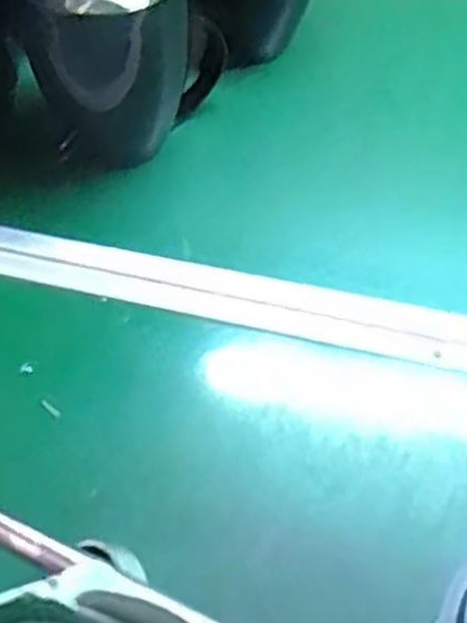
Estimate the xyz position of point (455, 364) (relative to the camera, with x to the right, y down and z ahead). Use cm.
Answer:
(16.1, 3.7, 62.3)

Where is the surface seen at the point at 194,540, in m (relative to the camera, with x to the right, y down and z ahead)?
(-0.025, 0.143, 0.566)

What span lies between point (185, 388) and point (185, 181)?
0.685ft

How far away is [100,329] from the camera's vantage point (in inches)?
24.82

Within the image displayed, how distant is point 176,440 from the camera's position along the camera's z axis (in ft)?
1.952

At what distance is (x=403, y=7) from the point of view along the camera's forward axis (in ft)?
2.843

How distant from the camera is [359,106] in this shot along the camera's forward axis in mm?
769

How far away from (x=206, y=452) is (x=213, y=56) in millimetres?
364

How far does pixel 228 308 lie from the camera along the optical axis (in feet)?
2.110

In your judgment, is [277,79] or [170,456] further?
[277,79]

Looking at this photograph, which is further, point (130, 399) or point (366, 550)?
point (130, 399)

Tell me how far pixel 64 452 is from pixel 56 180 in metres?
0.248

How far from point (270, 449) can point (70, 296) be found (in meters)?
0.189

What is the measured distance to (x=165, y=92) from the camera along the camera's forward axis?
69.9cm

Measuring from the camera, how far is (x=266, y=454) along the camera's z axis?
58.8 cm

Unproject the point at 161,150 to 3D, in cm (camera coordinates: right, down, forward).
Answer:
(-6.3, -14.2, 73.6)

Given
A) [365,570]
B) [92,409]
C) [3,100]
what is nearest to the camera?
[365,570]

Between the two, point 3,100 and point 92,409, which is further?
point 3,100

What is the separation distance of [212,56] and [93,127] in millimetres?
133

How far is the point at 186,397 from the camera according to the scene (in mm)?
608

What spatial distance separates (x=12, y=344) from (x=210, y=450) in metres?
0.164

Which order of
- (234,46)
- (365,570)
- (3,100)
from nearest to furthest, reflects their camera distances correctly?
(365,570), (3,100), (234,46)

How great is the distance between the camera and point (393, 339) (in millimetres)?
629
